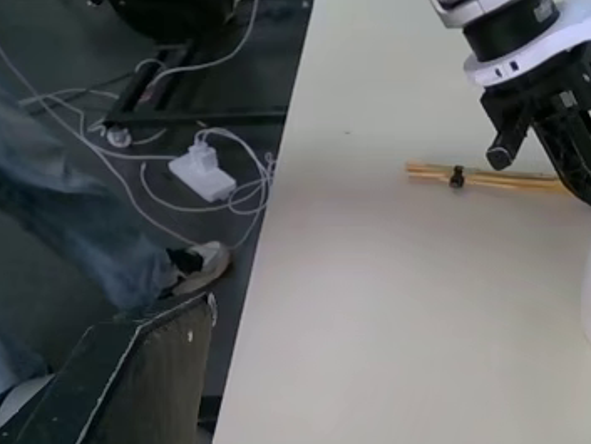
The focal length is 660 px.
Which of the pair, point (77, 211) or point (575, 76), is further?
point (77, 211)

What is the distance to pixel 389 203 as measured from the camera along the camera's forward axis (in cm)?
42.0

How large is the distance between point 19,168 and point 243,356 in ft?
2.577

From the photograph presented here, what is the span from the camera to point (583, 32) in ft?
1.046

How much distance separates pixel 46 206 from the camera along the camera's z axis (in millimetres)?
1077

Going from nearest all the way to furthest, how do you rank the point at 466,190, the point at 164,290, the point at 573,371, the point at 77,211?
the point at 573,371 < the point at 466,190 < the point at 77,211 < the point at 164,290

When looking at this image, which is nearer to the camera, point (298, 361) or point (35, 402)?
point (35, 402)

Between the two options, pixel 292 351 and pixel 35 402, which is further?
pixel 292 351

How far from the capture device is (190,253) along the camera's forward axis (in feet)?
4.837

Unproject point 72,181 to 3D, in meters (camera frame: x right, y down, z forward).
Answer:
(-0.347, -0.062, 1.076)

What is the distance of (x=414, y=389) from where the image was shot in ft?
1.012

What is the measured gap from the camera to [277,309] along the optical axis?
36.2 cm

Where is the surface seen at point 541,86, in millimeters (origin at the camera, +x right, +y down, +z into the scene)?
(132, -73, 345)

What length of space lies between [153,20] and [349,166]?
158 mm

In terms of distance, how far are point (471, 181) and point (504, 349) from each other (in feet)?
0.450

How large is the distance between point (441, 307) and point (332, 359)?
66 mm

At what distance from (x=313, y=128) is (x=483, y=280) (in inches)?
7.84

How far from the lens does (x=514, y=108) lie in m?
0.359

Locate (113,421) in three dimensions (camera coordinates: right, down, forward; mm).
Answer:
(-18, 20, 66)

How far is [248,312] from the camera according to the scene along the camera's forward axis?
1.186ft

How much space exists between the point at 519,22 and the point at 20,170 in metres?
0.855

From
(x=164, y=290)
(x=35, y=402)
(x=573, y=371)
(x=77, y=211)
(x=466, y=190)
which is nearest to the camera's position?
(x=35, y=402)

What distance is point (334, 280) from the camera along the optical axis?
373 mm
